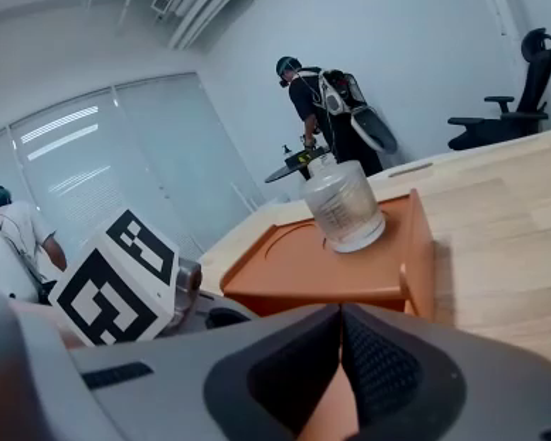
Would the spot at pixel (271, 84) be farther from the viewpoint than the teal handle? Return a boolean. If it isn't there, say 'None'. None
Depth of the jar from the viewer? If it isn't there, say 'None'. 0.18 meters.
